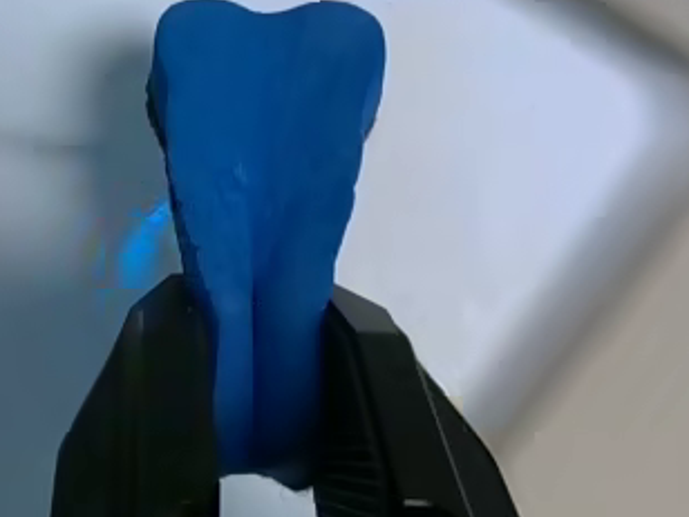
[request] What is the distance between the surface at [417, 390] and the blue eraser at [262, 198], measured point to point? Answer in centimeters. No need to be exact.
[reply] 3 centimeters
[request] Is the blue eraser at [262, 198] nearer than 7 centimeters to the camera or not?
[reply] No
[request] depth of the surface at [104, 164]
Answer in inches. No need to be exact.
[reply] 8 inches
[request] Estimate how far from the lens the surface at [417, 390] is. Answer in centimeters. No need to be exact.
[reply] 10 centimeters
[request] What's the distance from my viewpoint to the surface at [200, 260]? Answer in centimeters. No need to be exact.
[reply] 11 centimeters
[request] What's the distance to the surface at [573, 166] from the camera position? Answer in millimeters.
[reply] 217 millimeters
